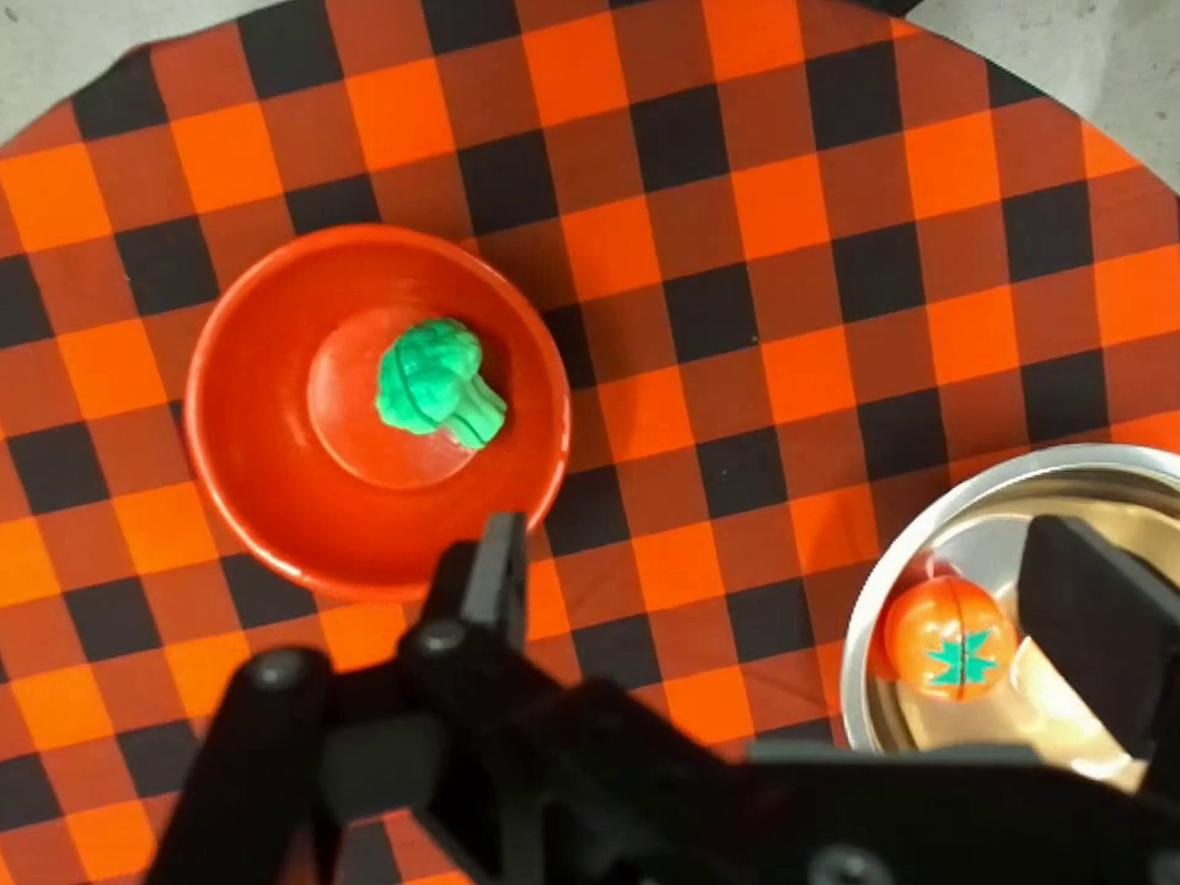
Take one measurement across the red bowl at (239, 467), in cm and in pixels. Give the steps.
Actual span ≈ 16.8 cm
Opposite edges: (213, 503), (534, 310)
Apparent span = √((534 − 213)² + (503 − 310)²) = 375 px
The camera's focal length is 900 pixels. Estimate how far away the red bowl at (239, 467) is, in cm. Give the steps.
Depth = focal length × actual span ÷ apparent span = 900 × 16.8 ÷ 375 = 40.3 cm
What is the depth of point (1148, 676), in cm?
12.5
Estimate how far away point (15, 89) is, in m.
1.205
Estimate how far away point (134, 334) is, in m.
0.444
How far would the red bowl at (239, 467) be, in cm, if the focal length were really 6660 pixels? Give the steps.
Depth = focal length × actual span ÷ apparent span = 6660 × 16.8 ÷ 375 = 298.4 cm
